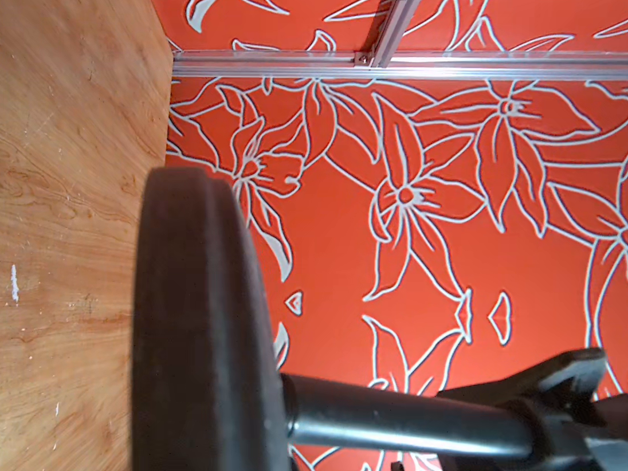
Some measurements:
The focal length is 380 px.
| the point at (x=471, y=76) vs the point at (x=57, y=432) nearer | point at (x=57, y=432) |
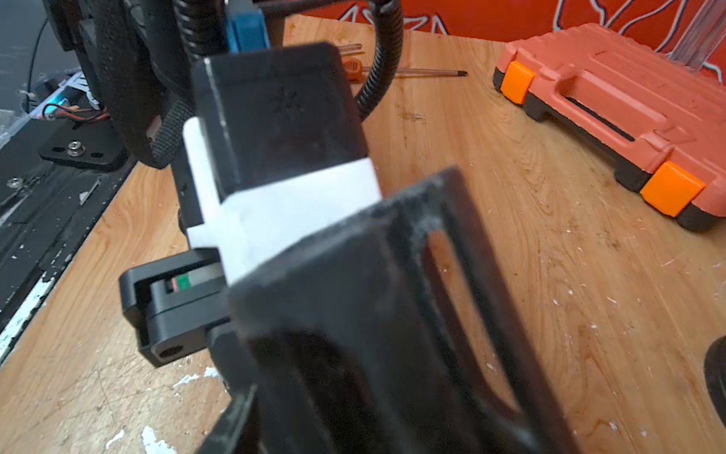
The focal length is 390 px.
| the point at (x=576, y=407) vs the point at (x=572, y=282) nearer | point at (x=576, y=407) |
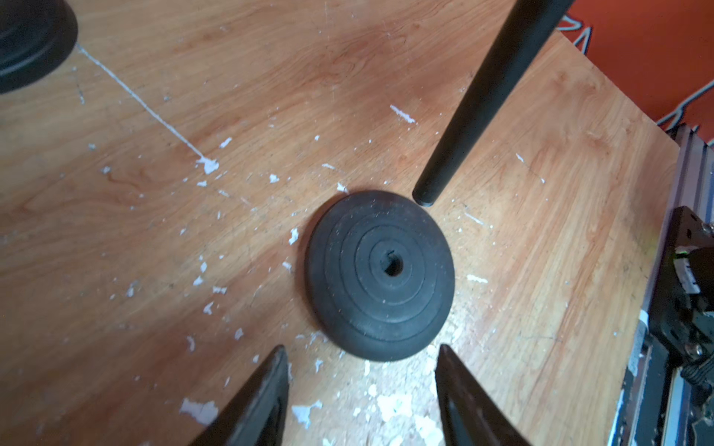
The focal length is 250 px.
| the point at (x=286, y=346) vs the point at (x=528, y=156) nearer | point at (x=286, y=346) |
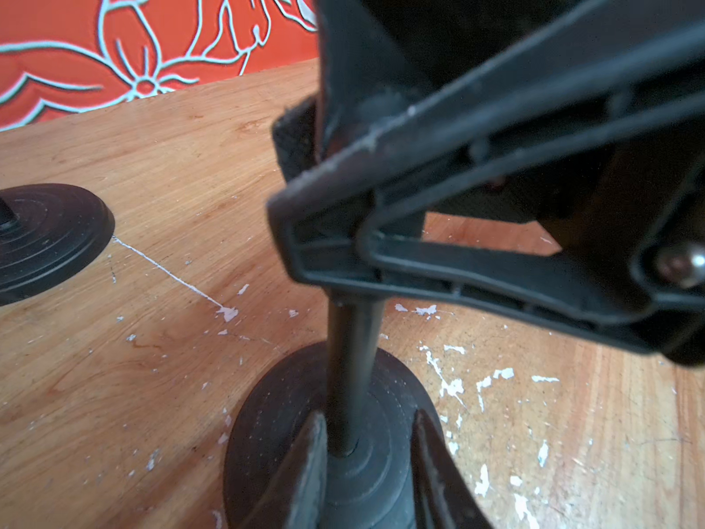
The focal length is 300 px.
| the point at (x=690, y=457) vs the point at (x=244, y=85) nearer | point at (x=690, y=457) |
